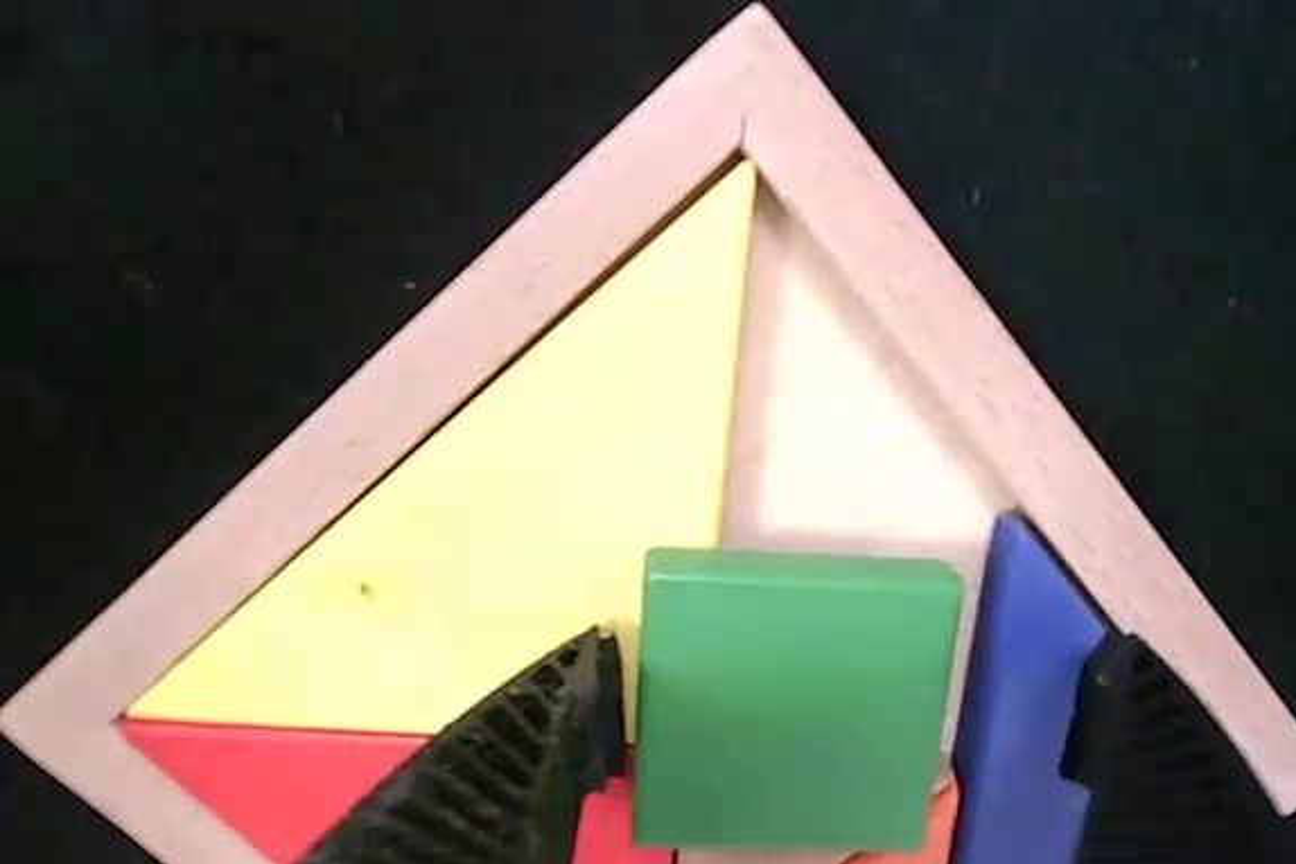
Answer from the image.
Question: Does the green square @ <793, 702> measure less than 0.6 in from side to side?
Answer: No.

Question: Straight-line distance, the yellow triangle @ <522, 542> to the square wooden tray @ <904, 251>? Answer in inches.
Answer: 2 in.

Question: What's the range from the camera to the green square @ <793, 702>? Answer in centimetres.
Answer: 12 cm.

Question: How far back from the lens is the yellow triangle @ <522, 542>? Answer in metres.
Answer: 0.13 m.

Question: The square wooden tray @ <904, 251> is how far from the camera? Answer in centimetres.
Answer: 12 cm.

